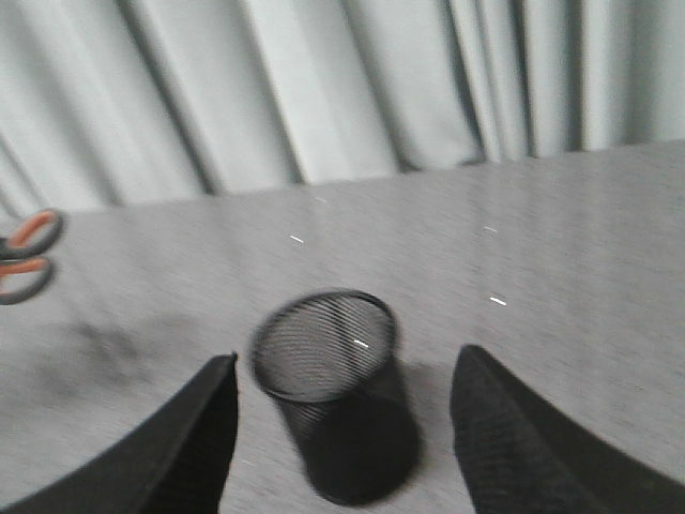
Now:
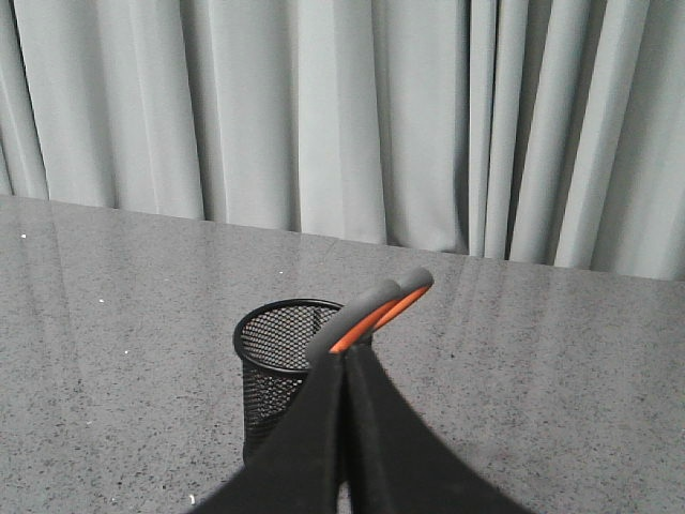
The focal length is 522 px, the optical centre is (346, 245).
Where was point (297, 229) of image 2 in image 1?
[303, 181]
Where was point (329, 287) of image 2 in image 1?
[353, 245]
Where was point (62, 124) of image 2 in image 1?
[28, 137]
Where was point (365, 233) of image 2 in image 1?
[374, 168]
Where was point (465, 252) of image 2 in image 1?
[484, 158]
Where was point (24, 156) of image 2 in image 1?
[4, 180]
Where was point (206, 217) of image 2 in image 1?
[209, 194]
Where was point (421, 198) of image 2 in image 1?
[424, 113]
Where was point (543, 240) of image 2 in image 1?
[569, 122]
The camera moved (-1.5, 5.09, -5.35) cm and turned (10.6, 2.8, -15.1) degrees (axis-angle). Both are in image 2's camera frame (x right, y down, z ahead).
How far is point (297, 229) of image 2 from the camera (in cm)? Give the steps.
Same point in image 1: (303, 181)
Lens distortion: small
Corrected for the turn = (303, 181) rotated by (-10.6, -2.8, 15.1) degrees = (283, 264)
Shift in y = 264 − 229 = 35 px
Pixels from centre = 264 − 245 = 19 px
Depth = (focal length × move down − pixels from centre × move ahead) ÷ shift = (522 × 5.09 − 19 × (-5.35)) ÷ 35 = (2656.98 − (-101.65)) ÷ 35 = 2758.63 ÷ 35 = 78.8 cm
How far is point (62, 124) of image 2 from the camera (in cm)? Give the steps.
Same point in image 1: (28, 137)
Lens distortion: small
Corrected for the turn = (28, 137) rotated by (-10.6, -2.8, 15.1) degrees = (31, 151)
Shift in x = 31 − 62 = -31 px
Pixels from centre = 31 − 346 = -315 px
Depth = (focal length × move right − pixels from centre × move ahead) ÷ shift = (522 × (-1.5) − (-315) × (-5.35)) ÷ (-31) = (-783 − 1685.25) ÷ (-31) = -2468.25 ÷ (-31) = 79.6 cm
